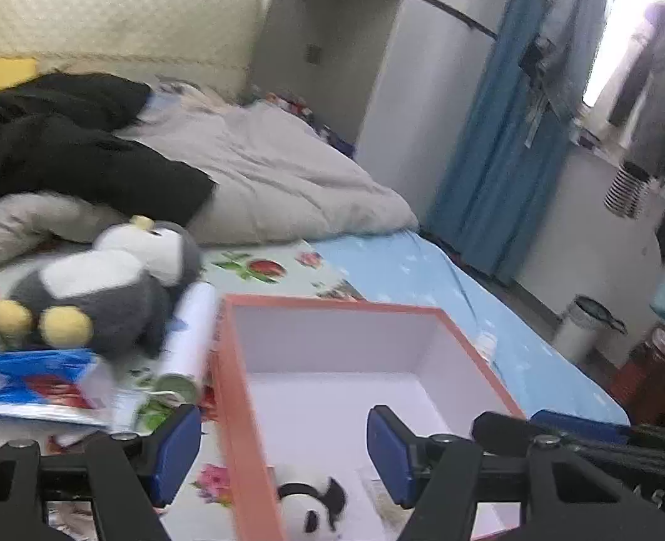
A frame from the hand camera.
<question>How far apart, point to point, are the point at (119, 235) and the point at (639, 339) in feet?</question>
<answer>Roughly 7.6ft.</answer>
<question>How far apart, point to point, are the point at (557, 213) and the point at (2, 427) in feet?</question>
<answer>Roughly 8.3ft.</answer>
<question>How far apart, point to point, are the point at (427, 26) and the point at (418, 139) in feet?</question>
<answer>Roughly 2.0ft.</answer>
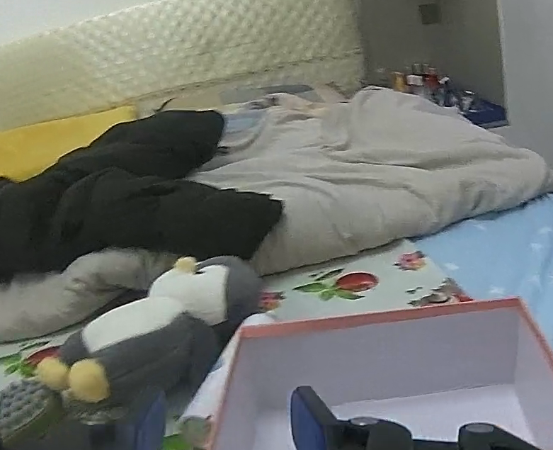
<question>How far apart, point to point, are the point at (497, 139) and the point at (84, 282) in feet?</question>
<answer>Roughly 3.2ft.</answer>
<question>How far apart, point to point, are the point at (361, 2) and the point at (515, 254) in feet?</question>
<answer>Roughly 5.2ft.</answer>
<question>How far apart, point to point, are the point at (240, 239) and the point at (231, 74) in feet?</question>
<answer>Roughly 4.6ft.</answer>
